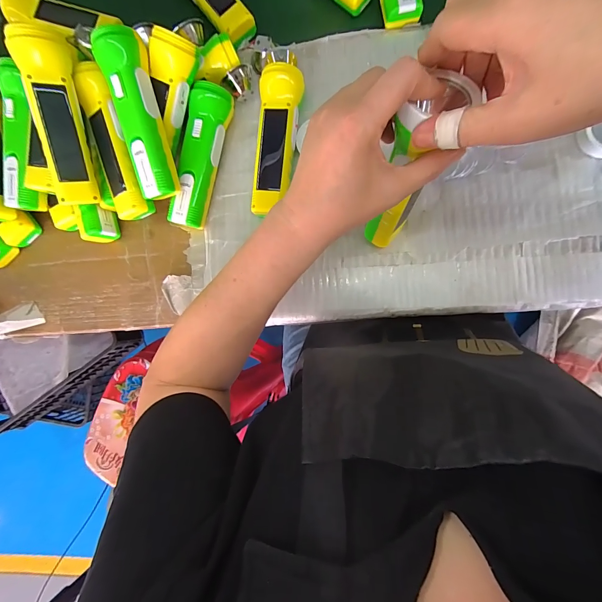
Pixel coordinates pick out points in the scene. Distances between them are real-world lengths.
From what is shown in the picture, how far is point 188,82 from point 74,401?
1181 millimetres

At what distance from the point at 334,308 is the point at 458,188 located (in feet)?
0.64

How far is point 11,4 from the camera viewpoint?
37.8 cm

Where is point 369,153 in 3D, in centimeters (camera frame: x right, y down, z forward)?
(4.4, -9.6, 20.7)

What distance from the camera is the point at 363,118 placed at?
0.630ft

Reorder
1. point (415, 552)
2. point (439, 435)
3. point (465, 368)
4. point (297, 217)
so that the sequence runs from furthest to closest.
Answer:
point (297, 217)
point (465, 368)
point (439, 435)
point (415, 552)

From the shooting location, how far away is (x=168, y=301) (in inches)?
15.74

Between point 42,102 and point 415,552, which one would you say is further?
point 42,102

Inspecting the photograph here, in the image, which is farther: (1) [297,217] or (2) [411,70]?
(1) [297,217]

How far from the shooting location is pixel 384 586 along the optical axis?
4.97 inches

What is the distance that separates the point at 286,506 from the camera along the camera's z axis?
0.17 metres

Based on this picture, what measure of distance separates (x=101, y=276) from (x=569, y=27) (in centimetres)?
47.3

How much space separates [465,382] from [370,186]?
141 millimetres

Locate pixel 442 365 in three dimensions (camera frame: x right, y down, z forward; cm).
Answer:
(9.5, 4.4, 21.5)

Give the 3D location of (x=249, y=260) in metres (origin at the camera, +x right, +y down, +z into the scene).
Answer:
(-0.041, -0.033, 0.257)

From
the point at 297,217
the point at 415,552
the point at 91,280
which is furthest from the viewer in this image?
the point at 91,280

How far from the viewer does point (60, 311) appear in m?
0.42

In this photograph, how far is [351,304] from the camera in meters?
0.37

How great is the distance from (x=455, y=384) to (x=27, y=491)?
185.7 centimetres

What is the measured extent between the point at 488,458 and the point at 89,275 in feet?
1.51

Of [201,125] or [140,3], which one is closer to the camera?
[201,125]

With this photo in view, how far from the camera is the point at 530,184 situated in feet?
1.14

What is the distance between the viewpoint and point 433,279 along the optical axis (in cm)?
35.7
